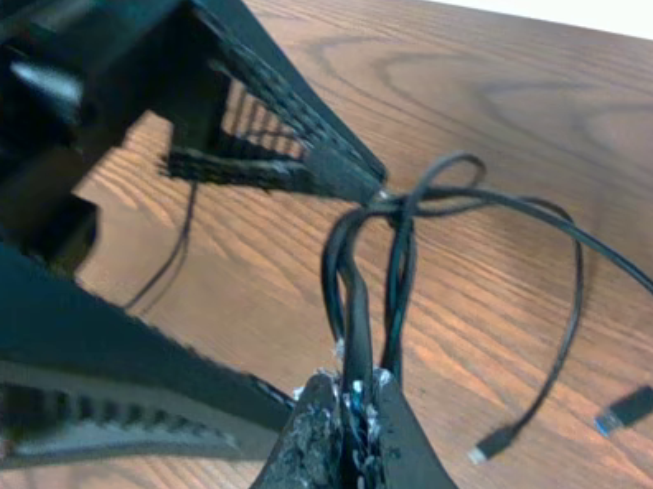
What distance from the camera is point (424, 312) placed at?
0.413 metres

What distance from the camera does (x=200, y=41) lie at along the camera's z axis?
0.512 ft

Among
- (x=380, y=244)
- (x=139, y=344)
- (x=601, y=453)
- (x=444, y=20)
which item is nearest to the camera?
(x=139, y=344)

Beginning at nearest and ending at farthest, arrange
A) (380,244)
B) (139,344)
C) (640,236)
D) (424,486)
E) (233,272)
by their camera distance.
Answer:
(424,486) < (139,344) < (640,236) < (380,244) < (233,272)

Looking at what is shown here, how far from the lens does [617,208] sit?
401mm

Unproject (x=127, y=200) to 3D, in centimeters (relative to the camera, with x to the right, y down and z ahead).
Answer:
(-21.0, -4.7, 57.2)

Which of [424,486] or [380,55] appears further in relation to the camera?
[380,55]

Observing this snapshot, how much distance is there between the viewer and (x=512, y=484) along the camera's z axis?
34.2cm

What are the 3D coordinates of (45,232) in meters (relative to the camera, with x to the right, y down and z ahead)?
(-0.074, -0.003, 0.142)

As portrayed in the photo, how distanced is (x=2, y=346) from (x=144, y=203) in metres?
0.503

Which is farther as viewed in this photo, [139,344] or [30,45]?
[30,45]

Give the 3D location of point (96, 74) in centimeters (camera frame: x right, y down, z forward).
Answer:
(-5.1, -3.8, 12.0)

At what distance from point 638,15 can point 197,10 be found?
450mm

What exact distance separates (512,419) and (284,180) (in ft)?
0.875

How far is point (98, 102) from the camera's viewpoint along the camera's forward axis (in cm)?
12.7

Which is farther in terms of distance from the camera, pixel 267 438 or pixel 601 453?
pixel 601 453

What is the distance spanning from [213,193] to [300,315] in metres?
0.171

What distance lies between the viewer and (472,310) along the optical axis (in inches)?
15.81

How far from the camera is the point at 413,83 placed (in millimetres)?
522

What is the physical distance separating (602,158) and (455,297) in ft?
0.543

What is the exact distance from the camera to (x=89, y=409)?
118 millimetres

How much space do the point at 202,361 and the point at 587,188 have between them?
39.6 cm

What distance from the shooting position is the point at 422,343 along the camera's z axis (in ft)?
1.321
